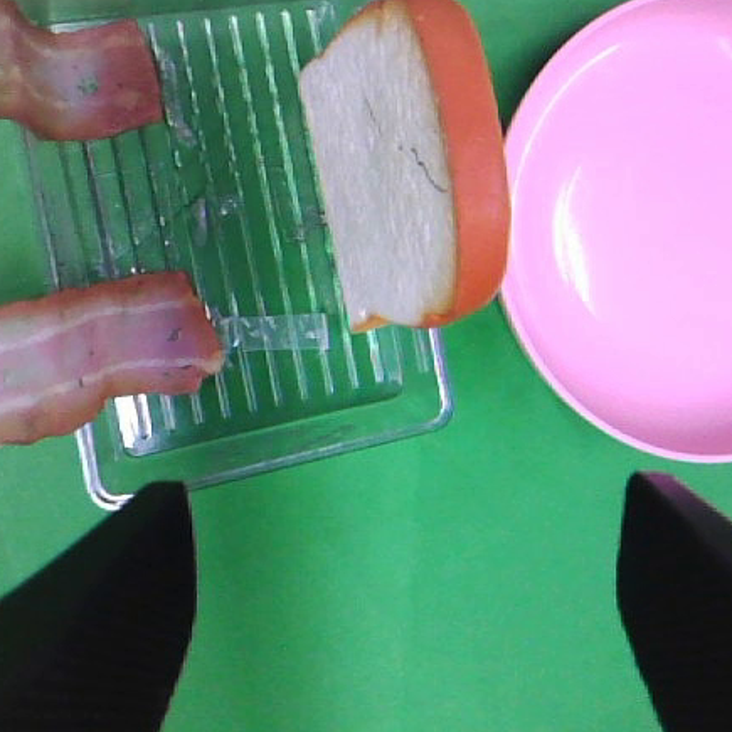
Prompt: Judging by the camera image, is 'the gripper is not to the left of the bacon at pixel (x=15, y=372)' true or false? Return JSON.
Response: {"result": "true"}

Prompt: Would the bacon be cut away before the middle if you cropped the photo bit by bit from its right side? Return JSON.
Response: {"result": "no"}

